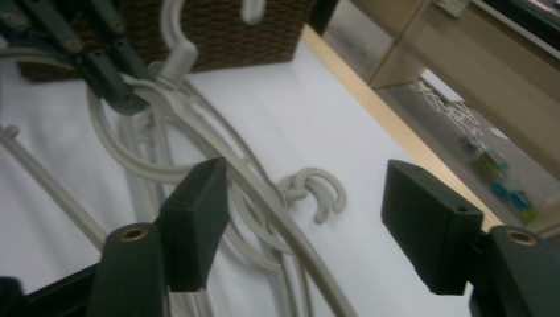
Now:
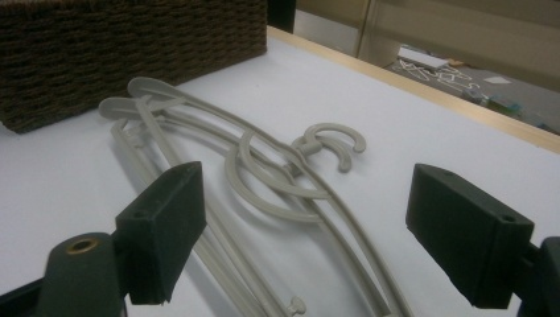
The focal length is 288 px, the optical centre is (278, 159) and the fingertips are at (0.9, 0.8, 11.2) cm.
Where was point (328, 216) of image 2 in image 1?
[288, 269]
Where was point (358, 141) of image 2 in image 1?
[340, 199]
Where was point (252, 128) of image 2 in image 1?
[251, 155]
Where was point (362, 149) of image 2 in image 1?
[341, 209]
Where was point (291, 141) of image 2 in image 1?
[280, 180]
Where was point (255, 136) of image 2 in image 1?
[251, 165]
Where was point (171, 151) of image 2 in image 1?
[169, 157]
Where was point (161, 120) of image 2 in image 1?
[176, 118]
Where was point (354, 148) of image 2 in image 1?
[335, 205]
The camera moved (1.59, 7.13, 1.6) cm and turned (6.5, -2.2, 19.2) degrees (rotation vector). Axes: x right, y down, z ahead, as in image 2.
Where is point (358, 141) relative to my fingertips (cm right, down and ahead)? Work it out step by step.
Match in image 1: (340, 199)
Lens distortion: small
Corrected for the turn = (340, 199) rotated by (-6.5, 2.2, -19.2) degrees = (368, 208)
Parallax in y = 208 - 141 = 67 px
Pixels from centre = 208 - 159 = 49 px
Depth = (focal length * move down - pixels from centre * move ahead) / parallax = (288 * 7.13 - 49 * 1.6) / 67 = (2053.44 - 78.4) / 67 = 1975.04 / 67 = 29.5 cm
Right of the camera = (x - centre x) * depth / focal length = (358 - 278) * 29.5 / 288 = 8.2 cm
Down from the camera = (y - centre y) * depth / focal length = (141 - 159) * 29.5 / 288 = -1.8 cm
From the fingertips = (right, down, depth) - fingertips = (8.2, -1.8, 29.5) - (0.9, 0.8, 11.2) = (7.3, -2.6, 18.3) cm
Would closing now pinch that exact spot? no
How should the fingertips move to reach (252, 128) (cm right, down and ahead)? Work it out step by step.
Match in image 1: (251, 155)
Lens distortion: small
Corrected for the turn = (251, 155) rotated by (-6.5, 2.2, -19.2) degrees = (267, 194)
Parallax in y = 194 - 128 = 66 px
Pixels from centre = 194 - 159 = 35 px
Depth = (focal length * move down - pixels from centre * move ahead) / parallax = (288 * 7.13 - 35 * 1.6) / 66 = (2053.44 - 56) / 66 = 1997.44 / 66 = 30.3 cm
Right of the camera = (x - centre x) * depth / focal length = (252 - 278) * 30.3 / 288 = -2.7 cm
Down from the camera = (y - centre y) * depth / focal length = (128 - 159) * 30.3 / 288 = -3.3 cm
From the fingertips = (right, down, depth) - fingertips = (-2.7, -3.3, 30.3) - (0.9, 0.8, 11.2) = (-3.6, -4.1, 19.1) cm
Would closing now pinch that exact spot? no
